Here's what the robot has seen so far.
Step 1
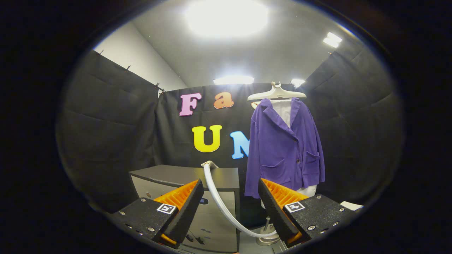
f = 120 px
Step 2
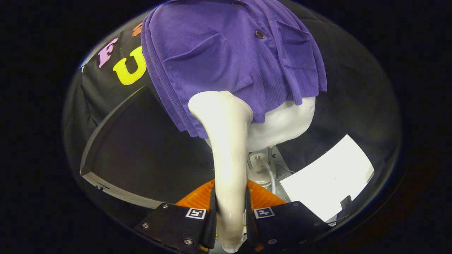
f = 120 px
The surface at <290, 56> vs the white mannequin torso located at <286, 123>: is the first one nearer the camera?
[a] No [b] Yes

[b] Yes

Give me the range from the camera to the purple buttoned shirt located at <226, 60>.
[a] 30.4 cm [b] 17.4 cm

[b] 17.4 cm

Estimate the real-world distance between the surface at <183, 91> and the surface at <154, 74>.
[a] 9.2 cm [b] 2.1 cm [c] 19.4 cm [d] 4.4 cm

[a] 9.2 cm

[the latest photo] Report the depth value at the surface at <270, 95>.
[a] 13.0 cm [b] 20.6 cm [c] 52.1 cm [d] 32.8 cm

[b] 20.6 cm

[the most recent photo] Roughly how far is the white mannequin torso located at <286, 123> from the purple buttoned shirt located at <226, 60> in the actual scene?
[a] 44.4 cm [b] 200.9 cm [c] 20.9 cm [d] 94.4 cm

[c] 20.9 cm

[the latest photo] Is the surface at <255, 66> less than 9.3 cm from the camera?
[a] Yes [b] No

[b] No

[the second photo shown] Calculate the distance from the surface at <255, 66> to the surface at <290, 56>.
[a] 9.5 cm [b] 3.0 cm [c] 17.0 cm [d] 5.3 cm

[a] 9.5 cm

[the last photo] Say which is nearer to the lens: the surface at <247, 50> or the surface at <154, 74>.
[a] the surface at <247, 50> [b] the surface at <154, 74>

[a] the surface at <247, 50>

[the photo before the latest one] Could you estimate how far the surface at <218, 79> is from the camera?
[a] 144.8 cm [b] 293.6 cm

[b] 293.6 cm

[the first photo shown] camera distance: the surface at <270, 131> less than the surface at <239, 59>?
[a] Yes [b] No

[a] Yes

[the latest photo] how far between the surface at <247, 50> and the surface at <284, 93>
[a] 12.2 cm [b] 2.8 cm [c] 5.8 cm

[a] 12.2 cm

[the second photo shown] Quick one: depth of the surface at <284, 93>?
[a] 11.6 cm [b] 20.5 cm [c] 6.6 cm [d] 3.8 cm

[b] 20.5 cm

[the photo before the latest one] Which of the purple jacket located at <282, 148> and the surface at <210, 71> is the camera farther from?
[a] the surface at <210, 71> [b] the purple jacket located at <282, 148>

[a] the surface at <210, 71>

